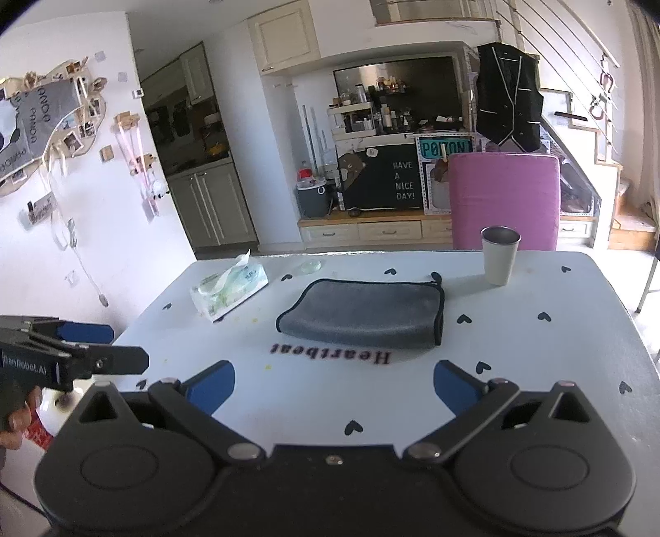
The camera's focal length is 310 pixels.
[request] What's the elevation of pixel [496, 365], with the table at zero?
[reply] roughly 0.0cm
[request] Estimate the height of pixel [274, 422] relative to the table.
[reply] roughly 0.0cm
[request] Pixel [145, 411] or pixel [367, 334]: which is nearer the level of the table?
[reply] pixel [367, 334]
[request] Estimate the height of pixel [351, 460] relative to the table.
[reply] roughly 31.9cm
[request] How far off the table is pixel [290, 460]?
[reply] roughly 32.2cm
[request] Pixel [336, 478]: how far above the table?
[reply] roughly 32.1cm
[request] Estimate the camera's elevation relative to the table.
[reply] roughly 37.7cm
